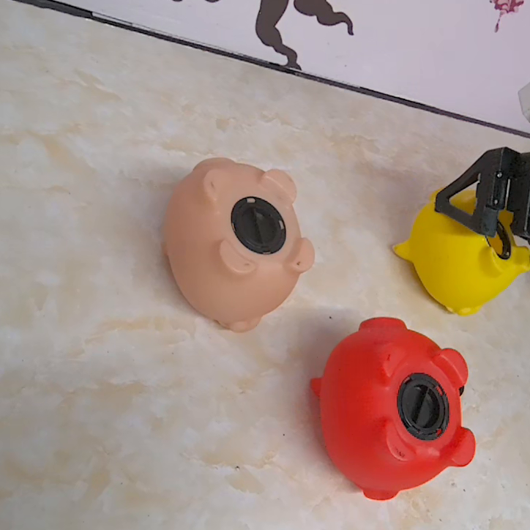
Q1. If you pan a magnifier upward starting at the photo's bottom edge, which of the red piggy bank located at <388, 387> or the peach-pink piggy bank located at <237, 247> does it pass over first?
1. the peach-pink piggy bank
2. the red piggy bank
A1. 2.

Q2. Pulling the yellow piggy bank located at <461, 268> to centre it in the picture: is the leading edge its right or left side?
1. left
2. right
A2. 1.

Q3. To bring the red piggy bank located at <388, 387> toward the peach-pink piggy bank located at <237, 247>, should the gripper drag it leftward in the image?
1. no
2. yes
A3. 2.

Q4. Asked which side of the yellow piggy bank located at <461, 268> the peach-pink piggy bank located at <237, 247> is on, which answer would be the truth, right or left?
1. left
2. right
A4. 1.

